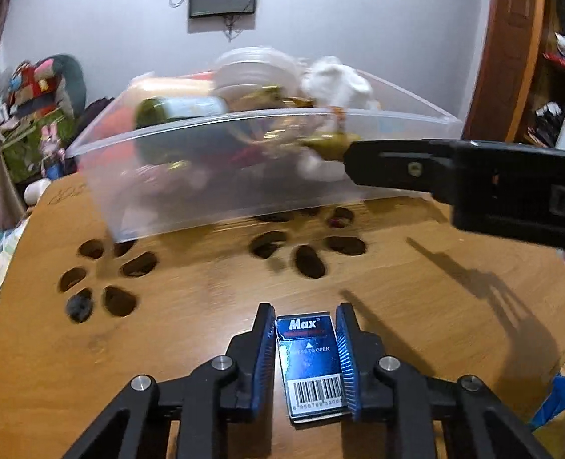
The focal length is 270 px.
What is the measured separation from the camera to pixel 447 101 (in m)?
1.883

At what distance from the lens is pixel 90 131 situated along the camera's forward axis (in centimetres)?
13.1

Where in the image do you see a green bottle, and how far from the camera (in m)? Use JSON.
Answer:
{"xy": [183, 111], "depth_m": 0.135}

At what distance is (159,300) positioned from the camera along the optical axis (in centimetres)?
13.4

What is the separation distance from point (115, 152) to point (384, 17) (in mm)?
2061

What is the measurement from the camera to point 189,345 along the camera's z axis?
0.117m

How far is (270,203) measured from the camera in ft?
0.585

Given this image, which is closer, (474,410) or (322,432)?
(474,410)

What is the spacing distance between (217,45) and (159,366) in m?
1.785

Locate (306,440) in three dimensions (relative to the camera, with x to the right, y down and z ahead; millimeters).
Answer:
(7, 85, 86)

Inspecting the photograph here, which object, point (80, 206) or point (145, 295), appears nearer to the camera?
point (145, 295)

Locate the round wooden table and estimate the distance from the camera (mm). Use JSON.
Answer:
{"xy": [441, 311], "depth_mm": 132}

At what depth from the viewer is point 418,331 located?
0.124 meters

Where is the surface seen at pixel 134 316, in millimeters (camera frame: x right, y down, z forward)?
(-81, 45, 126)

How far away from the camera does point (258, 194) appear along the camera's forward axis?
170 mm

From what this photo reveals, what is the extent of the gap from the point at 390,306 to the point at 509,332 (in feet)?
0.291

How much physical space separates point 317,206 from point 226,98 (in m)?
0.100

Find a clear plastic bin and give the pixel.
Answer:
(236, 178)

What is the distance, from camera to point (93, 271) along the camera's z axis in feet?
0.474

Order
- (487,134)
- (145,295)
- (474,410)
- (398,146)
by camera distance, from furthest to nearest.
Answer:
(487,134) > (145,295) > (398,146) > (474,410)

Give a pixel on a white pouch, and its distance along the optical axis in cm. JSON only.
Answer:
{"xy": [338, 82], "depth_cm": 17.3}
